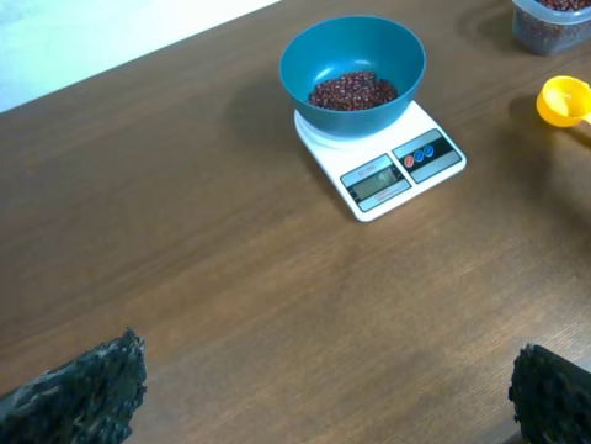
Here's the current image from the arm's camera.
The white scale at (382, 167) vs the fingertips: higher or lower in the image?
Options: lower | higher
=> higher
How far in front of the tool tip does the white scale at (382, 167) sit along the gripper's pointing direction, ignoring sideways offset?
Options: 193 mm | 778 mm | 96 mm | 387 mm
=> 387 mm
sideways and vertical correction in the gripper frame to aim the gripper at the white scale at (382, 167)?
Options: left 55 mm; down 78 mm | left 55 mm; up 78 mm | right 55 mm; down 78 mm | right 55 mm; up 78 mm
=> right 55 mm; down 78 mm
